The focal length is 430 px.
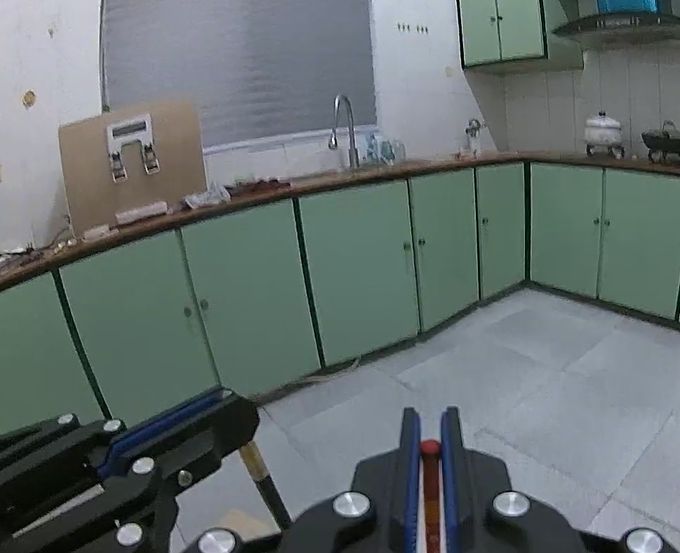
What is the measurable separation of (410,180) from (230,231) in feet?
2.500

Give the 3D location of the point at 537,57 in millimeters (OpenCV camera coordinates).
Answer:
(1011, -1240, 1959)

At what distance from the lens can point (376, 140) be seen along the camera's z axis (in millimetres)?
2217

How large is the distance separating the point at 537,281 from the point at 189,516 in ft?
6.904

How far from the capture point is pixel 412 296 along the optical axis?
1.850m

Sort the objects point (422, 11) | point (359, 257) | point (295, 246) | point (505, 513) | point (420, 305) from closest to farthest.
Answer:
point (505, 513), point (295, 246), point (359, 257), point (420, 305), point (422, 11)

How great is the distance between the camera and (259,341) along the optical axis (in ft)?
5.076

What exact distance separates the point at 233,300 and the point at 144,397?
47.1 centimetres

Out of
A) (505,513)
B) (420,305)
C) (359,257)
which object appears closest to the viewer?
(505,513)

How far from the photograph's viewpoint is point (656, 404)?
3.787ft

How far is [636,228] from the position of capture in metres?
1.658

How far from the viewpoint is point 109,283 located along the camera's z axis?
123.6 cm

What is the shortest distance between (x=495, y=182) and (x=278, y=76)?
1205 mm

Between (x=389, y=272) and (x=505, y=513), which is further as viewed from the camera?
(x=389, y=272)

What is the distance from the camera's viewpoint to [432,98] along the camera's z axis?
237.5cm

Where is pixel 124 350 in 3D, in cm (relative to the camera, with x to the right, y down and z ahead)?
(-73.1, 22.4, 129.3)

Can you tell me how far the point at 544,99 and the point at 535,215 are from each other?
2.931 ft

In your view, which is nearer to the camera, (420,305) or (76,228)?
(76,228)

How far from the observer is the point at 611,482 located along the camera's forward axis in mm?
911

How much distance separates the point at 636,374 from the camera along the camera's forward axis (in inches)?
52.87

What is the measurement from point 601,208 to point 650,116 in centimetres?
71.9

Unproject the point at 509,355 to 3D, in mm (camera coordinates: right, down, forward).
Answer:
(703, 329, 1670)

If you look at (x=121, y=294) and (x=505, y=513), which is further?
(x=121, y=294)
